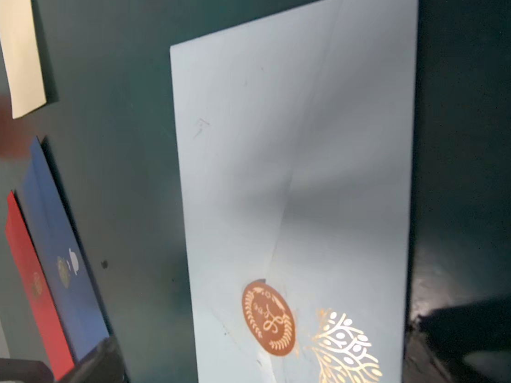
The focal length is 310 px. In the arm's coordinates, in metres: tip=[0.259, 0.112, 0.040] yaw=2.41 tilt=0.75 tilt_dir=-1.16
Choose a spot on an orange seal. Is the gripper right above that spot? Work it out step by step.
Orange seal: at (268, 318)
Going straight down, the gripper lands at: (310, 311)
Offset right in the image ≈ -0.020 m
Offset up in the image ≈ -0.012 m
Image right, in the arm's axes = (cos(yaw), sin(yaw)) = (cos(2.41), sin(2.41)) = (-0.744, 0.668)
Image up, in the arm's axes = (-sin(yaw), cos(yaw)) = (-0.668, -0.744)
Move = offset right · image right + offset up · image up = -0.020 · (-0.744, 0.668) + (-0.012) · (-0.668, -0.744) = (0.023, -0.004) m
New position = tip + move = (0.259, 0.112) + (0.023, -0.004) = (0.282, 0.108) m
Length of the move = √(0.023² + (-0.004)²) = 0.023 m
Lined up (within 0.02 m)? 0.023 ≥ 0.02, so no
